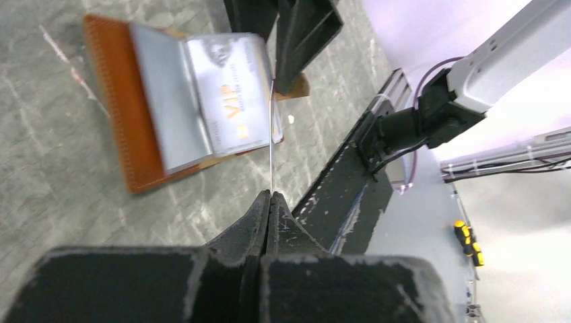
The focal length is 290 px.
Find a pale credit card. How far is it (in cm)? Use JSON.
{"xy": [229, 56], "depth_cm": 23.5}
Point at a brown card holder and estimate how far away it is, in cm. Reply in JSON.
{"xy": [108, 35], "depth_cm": 18.0}
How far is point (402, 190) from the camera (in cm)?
51.1
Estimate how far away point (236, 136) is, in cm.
23.7
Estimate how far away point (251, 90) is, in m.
0.246
